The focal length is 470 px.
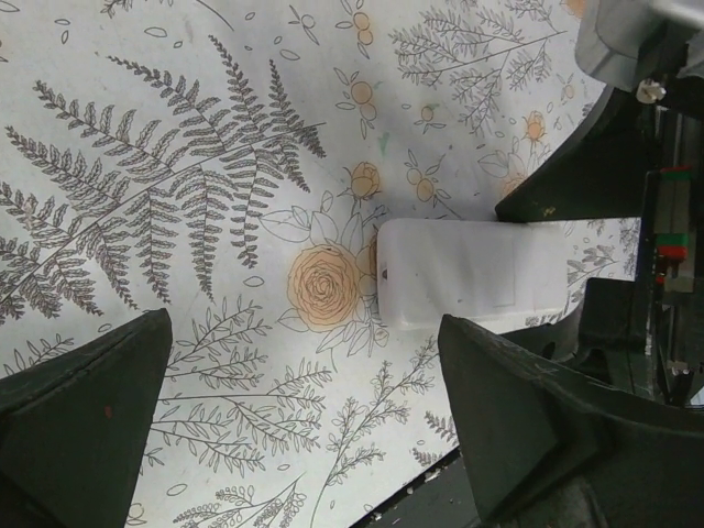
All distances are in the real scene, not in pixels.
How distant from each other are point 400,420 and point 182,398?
11.4 cm

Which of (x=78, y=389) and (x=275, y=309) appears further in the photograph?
(x=275, y=309)

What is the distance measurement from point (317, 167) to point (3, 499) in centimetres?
18.1

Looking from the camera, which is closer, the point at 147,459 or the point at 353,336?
the point at 147,459

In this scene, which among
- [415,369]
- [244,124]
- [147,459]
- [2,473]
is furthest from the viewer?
[415,369]

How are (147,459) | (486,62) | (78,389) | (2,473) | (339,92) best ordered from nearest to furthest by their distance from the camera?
(2,473) < (78,389) < (147,459) < (339,92) < (486,62)

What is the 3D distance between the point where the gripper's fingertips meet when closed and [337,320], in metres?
0.079

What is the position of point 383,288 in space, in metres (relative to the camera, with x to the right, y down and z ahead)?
(0.015, 0.012, 0.234)

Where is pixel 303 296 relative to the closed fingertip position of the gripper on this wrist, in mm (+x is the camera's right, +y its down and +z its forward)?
(-8, -5, 69)

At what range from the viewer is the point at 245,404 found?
0.200 metres

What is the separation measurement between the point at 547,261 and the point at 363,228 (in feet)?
0.407

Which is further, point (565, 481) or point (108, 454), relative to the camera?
point (108, 454)

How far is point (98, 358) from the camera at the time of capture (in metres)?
0.097

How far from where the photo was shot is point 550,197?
0.257 m

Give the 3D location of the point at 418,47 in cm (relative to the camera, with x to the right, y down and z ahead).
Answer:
(3.5, -11.7, 26.1)

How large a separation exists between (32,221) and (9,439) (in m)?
0.120

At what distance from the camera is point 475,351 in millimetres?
121

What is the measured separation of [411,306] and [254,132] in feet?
0.361

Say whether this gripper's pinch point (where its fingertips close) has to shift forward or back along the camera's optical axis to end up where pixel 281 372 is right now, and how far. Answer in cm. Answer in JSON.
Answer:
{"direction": "forward", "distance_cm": 6.1}

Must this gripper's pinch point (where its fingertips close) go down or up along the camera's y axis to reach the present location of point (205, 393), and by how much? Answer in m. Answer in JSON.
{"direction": "down", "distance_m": 0.033}

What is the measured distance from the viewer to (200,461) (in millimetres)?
189

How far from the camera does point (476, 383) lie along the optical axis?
12.0 centimetres

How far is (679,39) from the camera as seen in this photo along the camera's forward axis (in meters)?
0.110

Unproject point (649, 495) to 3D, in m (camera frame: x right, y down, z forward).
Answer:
(0.037, 0.029, 0.062)

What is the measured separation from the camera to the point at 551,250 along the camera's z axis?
29.5cm

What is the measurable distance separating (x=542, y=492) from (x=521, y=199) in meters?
0.201

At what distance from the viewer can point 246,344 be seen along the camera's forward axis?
0.661ft
